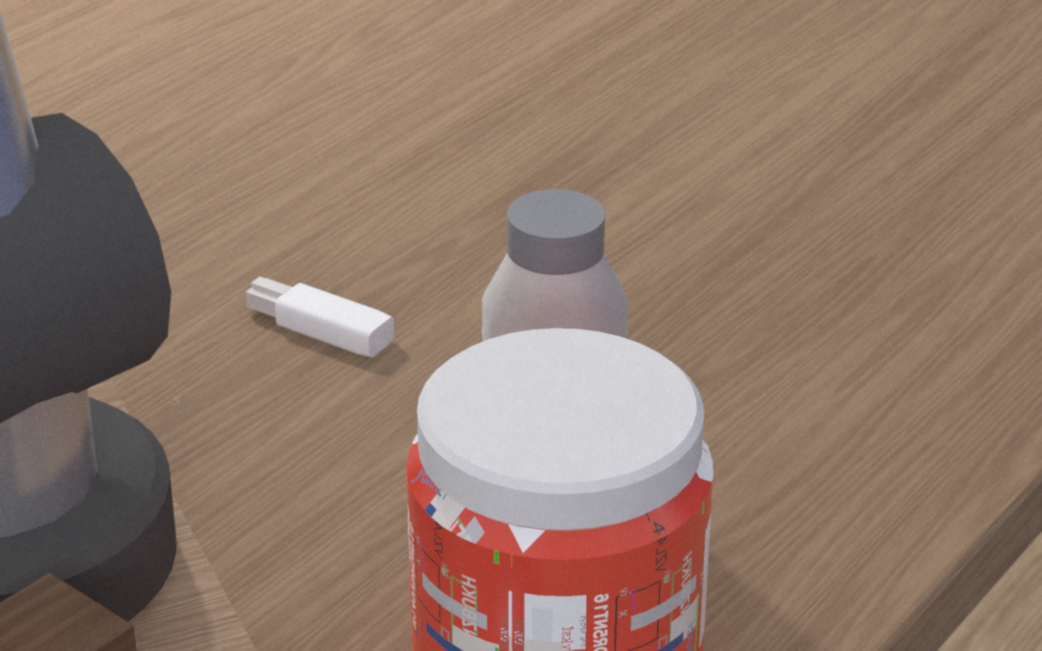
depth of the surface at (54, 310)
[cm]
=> 63.9 cm
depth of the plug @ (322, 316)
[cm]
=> 82.2 cm
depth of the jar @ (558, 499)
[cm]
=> 56.6 cm
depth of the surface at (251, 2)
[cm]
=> 107.4 cm
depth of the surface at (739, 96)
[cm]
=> 99.3 cm
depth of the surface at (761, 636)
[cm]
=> 69.1 cm
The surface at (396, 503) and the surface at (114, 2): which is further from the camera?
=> the surface at (114, 2)
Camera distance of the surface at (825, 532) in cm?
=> 73.4 cm
